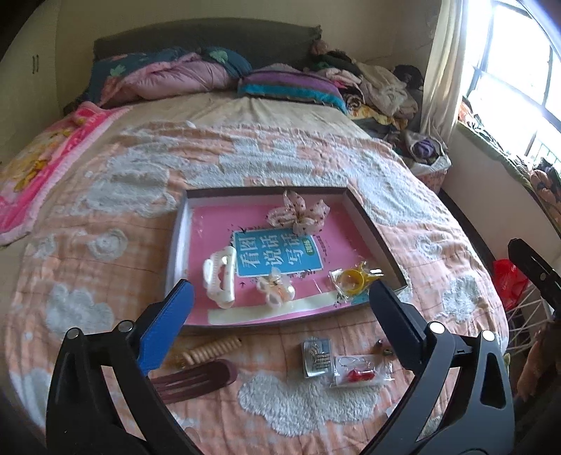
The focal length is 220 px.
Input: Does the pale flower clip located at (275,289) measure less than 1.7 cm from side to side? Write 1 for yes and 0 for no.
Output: 0
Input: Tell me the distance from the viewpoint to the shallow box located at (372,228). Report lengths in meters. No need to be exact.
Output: 0.34
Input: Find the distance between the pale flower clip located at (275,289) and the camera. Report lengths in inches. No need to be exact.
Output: 9
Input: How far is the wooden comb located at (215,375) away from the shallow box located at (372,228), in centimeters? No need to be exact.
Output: 31
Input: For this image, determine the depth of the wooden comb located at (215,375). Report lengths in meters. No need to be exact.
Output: 0.17
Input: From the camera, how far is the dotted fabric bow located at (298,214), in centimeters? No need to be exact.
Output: 35
